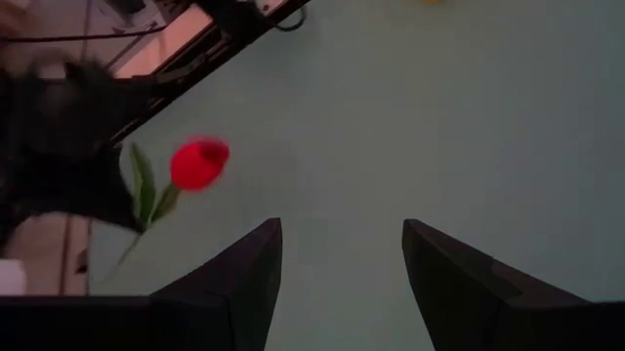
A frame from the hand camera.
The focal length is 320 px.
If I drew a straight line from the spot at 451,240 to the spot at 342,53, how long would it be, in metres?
0.297 m
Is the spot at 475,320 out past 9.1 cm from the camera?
no
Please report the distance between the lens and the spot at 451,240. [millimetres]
87 mm
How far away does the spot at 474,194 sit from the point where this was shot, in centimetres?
24.3 cm
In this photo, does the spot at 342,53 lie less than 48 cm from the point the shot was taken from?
yes
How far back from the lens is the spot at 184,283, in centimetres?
6.3 cm
